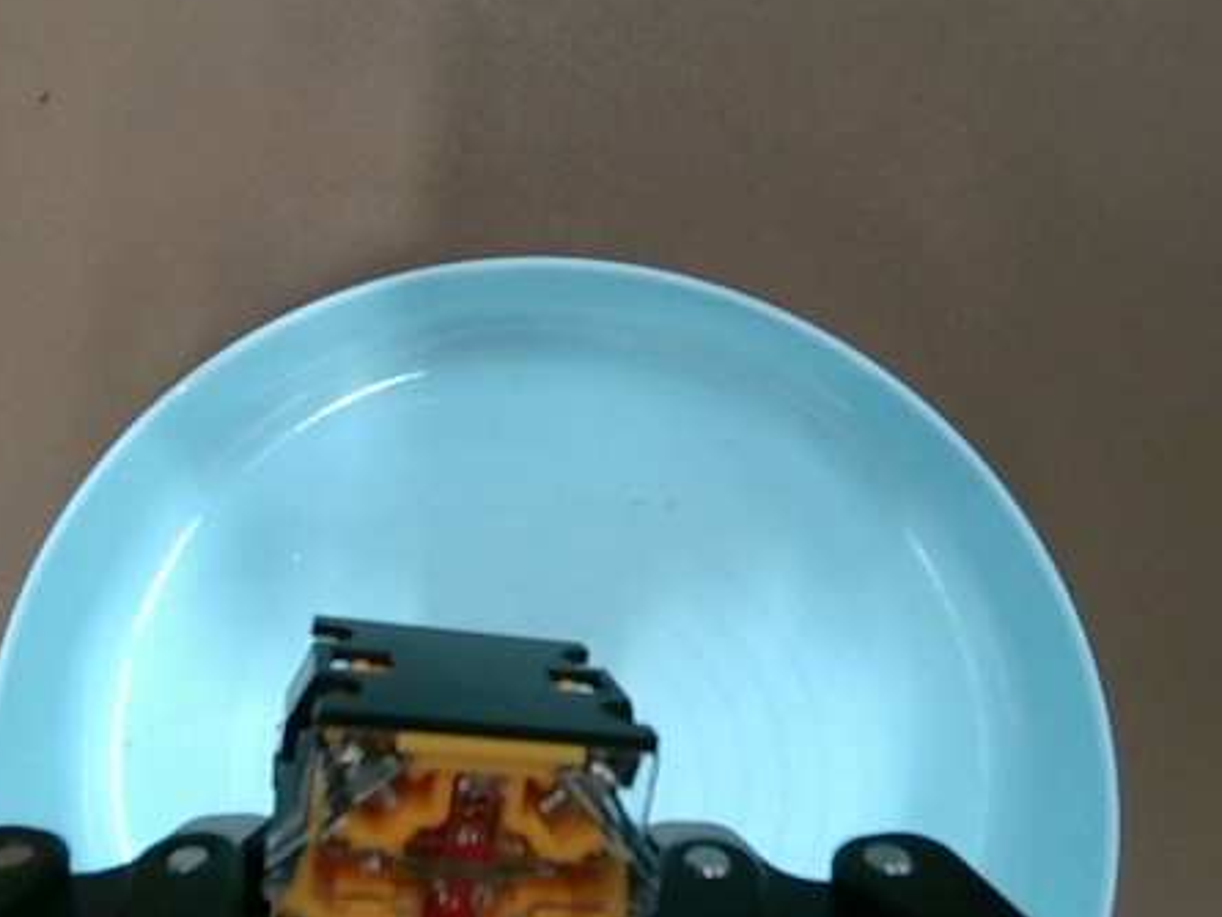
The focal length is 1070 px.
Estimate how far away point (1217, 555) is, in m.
0.186
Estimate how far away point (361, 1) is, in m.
0.186
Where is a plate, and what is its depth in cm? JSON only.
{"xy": [627, 462], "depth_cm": 17.9}
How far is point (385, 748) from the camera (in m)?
0.098
